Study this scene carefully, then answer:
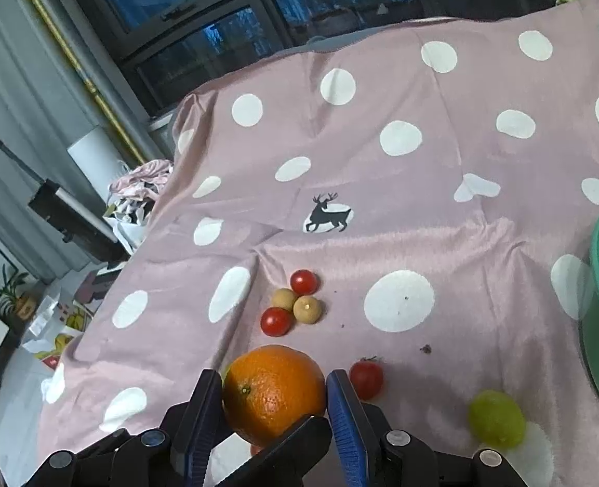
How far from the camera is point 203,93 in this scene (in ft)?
2.036

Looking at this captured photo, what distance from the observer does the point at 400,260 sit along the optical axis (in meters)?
0.317

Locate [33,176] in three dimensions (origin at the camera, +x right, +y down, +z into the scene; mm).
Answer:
(-1107, -346, 1000)

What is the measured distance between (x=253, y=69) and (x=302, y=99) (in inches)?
4.93

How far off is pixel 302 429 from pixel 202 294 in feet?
1.062

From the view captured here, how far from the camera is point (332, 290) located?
332 mm

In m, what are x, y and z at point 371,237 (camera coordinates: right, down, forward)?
(0.074, -0.008, 0.326)

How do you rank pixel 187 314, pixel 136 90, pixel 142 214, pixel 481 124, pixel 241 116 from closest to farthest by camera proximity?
pixel 187 314
pixel 481 124
pixel 241 116
pixel 142 214
pixel 136 90

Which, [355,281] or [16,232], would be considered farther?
[16,232]

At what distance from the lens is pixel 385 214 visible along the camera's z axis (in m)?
0.387

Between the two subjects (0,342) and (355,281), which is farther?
(0,342)

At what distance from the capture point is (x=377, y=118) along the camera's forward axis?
51.4 centimetres

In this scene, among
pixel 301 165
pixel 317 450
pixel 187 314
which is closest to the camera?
pixel 317 450

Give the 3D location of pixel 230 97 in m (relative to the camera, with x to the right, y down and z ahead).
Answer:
(-0.136, -0.314, 0.620)

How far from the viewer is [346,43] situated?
54.2 cm

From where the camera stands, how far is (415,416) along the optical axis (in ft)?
0.656

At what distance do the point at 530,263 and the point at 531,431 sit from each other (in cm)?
14.4

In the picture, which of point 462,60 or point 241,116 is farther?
point 241,116

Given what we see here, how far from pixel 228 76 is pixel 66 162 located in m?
1.133

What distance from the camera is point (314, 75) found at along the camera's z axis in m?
0.547

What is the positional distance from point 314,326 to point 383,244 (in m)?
0.109

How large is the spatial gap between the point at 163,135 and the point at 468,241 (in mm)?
1269

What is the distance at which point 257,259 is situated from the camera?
36.8cm
